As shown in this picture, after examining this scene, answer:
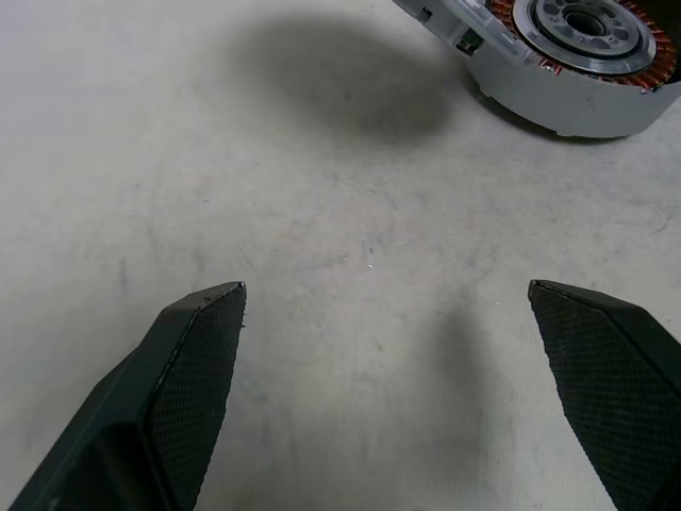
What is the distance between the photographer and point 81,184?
11.8cm

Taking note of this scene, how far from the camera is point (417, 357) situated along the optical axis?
0.339 ft

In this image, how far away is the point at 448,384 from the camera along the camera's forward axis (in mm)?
100

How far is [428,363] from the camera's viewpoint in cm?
10.3

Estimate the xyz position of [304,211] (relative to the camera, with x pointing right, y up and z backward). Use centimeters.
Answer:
(-1.0, 1.3, -12.2)

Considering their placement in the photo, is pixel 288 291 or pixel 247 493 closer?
pixel 247 493

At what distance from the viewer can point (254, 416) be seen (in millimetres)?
91

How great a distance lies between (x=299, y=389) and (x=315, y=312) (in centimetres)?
2.0

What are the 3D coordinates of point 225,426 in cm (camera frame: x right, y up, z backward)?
(-2.4, -3.6, -8.8)

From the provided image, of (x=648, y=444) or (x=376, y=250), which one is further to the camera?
(x=376, y=250)

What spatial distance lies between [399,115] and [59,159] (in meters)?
0.107

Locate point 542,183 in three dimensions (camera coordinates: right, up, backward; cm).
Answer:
(6.5, 2.4, -13.5)

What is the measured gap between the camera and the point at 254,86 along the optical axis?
14.2 cm

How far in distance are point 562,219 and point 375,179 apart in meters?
0.059

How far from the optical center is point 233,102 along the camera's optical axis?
0.138m

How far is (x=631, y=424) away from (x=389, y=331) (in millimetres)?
54

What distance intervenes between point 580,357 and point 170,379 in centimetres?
7.2

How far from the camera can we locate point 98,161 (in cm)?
12.3

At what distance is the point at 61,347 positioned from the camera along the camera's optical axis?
9.5cm

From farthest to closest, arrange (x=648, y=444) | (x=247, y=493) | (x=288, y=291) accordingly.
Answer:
(x=288, y=291) > (x=247, y=493) > (x=648, y=444)

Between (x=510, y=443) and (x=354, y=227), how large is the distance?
0.218 feet

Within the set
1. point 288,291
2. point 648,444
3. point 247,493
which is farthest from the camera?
point 288,291

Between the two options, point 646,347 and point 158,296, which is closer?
point 646,347
